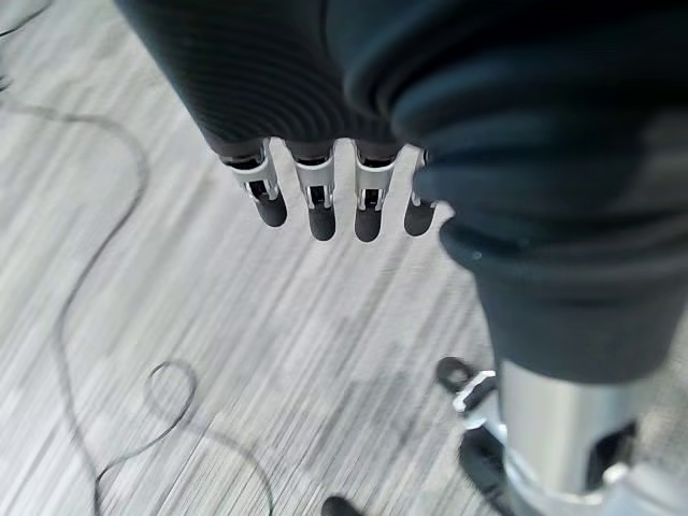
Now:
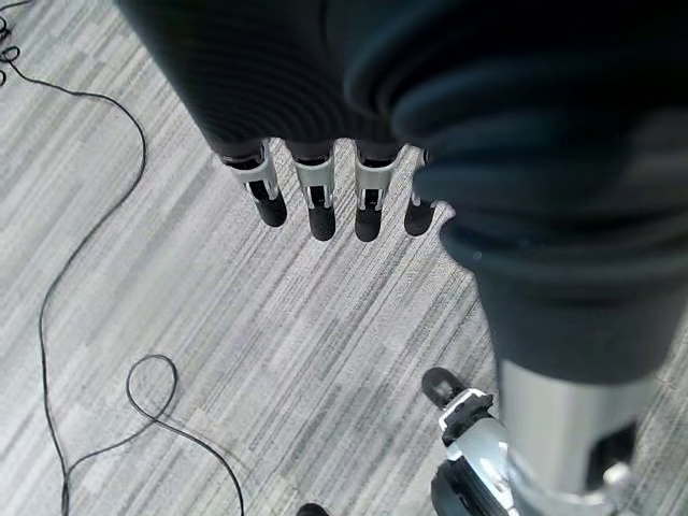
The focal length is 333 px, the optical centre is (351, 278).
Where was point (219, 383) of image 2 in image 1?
[238, 387]
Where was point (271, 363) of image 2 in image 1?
[287, 364]
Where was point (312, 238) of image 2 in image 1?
[313, 239]
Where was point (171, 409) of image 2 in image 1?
[193, 413]
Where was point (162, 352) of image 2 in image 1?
[180, 359]
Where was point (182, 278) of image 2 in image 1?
[192, 289]
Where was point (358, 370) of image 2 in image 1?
[372, 365]
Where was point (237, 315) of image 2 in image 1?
[249, 320]
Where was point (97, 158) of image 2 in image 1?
[98, 176]
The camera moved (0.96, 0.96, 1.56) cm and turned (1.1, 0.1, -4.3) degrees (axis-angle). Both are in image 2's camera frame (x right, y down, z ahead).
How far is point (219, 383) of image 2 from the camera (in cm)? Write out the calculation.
Same point in image 1: (238, 387)
Lens distortion: small
Corrected for the turn = (238, 387) rotated by (-1.1, -0.1, 4.3) degrees = (228, 385)
Disparity in x = 228 - 219 = 9 px, too small to triangulate
Depth by eye ~ 58.2 cm
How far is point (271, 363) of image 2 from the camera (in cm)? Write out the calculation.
Same point in image 1: (287, 364)
Lens distortion: small
Corrected for the turn = (287, 364) rotated by (-1.1, -0.1, 4.3) degrees = (280, 366)
Disparity in x = 280 - 271 = 9 px, too small to triangulate
Depth by eye ~ 57.1 cm
